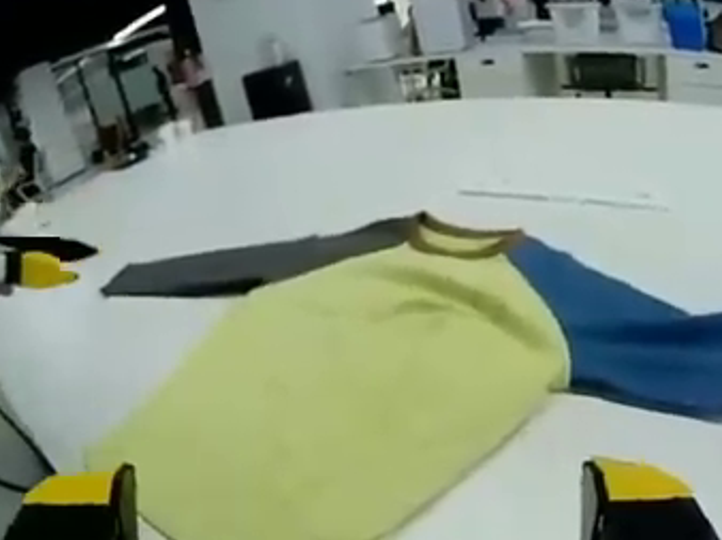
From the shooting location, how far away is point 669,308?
314 mm

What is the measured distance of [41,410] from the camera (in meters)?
0.39

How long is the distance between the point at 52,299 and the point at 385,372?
0.62m

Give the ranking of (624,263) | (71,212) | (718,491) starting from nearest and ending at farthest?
1. (718,491)
2. (624,263)
3. (71,212)

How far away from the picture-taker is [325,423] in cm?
31.1

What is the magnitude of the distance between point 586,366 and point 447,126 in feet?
2.43

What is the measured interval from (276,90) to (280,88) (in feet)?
0.12

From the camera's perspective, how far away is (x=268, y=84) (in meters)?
2.73

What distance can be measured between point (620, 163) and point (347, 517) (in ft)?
2.03

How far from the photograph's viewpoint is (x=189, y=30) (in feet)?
10.57

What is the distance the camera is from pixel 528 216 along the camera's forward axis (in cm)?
51.1

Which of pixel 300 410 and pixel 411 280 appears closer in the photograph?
pixel 300 410

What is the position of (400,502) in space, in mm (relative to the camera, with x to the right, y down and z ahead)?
(23, 136, 239)

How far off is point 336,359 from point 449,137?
0.62 metres

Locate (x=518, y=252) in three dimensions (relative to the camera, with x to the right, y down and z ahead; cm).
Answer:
(15.8, -1.7, 43.7)

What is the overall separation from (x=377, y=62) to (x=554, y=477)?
2.76m

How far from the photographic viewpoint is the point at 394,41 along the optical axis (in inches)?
100.27

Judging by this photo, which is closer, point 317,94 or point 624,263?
point 624,263

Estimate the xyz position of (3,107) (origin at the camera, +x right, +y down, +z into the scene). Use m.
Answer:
(-5.287, -2.419, 4.825)

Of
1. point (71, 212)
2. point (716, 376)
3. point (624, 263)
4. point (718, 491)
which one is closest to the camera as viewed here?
point (718, 491)

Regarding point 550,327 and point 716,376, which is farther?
point 550,327

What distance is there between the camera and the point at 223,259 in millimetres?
587

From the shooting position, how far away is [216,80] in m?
3.27
